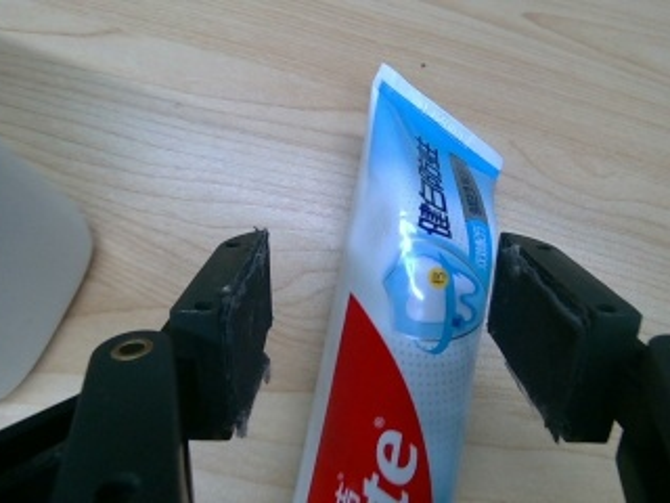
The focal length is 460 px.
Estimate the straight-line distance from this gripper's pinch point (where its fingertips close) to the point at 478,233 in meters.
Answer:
0.036

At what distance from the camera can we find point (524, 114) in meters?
0.174

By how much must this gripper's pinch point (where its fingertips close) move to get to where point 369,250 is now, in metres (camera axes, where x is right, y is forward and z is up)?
(-0.002, 0.012, 0.007)

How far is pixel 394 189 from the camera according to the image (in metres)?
0.127

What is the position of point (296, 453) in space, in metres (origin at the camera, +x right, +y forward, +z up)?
(-0.012, 0.138, -0.061)

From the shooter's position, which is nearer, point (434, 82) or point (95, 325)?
point (95, 325)

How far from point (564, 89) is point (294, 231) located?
12.2 centimetres

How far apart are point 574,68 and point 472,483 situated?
6.35 inches

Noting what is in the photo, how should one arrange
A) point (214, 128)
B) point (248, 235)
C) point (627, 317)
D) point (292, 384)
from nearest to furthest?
1. point (627, 317)
2. point (248, 235)
3. point (292, 384)
4. point (214, 128)

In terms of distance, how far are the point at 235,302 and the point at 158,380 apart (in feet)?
0.064

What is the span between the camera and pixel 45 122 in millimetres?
168

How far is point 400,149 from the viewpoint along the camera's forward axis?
13.3 centimetres

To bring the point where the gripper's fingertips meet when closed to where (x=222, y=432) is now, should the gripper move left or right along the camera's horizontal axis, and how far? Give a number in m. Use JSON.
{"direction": "left", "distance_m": 0.030}

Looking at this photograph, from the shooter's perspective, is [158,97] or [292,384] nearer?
[292,384]

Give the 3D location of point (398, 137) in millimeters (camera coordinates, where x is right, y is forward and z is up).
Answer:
(19, 135, 34)

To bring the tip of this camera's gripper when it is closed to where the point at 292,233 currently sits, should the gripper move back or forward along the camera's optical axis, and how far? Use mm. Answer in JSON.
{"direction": "forward", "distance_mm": 46}

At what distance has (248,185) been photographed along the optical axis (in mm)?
163

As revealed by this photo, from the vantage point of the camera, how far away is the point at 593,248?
15.9 cm

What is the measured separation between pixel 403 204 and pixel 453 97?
2.93 inches

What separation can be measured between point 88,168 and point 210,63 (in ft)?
0.196

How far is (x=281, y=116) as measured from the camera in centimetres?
17.1

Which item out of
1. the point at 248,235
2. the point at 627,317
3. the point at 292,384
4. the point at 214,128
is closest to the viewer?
the point at 627,317

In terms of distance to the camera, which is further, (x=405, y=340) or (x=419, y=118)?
(x=419, y=118)

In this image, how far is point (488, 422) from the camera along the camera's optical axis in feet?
0.466

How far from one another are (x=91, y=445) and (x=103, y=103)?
15.3 centimetres

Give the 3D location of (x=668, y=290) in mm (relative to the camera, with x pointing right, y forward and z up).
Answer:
(117, 156, -14)

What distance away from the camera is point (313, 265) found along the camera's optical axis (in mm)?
155
